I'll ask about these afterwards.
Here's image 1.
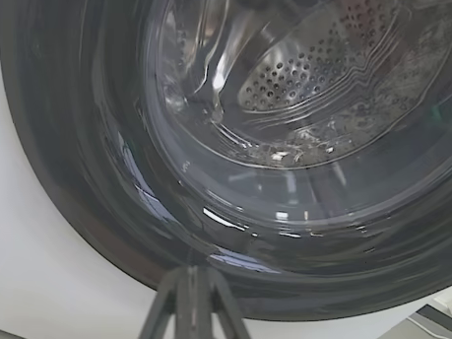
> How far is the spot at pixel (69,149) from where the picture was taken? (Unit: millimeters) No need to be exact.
390 mm
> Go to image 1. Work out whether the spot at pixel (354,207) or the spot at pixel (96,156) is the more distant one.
The spot at pixel (354,207)
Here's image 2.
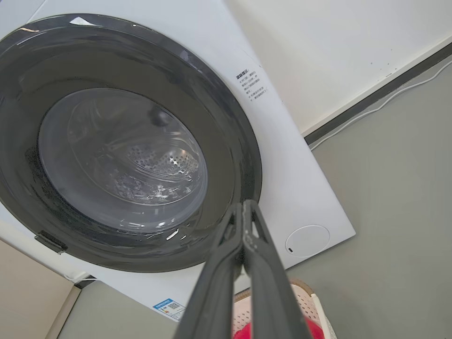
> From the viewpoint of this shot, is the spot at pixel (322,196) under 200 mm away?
No
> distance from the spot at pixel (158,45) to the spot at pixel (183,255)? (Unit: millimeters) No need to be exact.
405 mm
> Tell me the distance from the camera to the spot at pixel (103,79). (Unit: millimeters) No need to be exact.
326 mm
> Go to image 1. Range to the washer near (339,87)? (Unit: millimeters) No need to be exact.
444 mm
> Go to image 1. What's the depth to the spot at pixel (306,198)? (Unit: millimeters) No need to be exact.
478 mm
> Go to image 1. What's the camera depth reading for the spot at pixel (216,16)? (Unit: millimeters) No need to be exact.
389 mm
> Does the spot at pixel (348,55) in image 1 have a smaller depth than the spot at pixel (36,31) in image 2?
No
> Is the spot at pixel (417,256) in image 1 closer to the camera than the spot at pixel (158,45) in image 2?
No
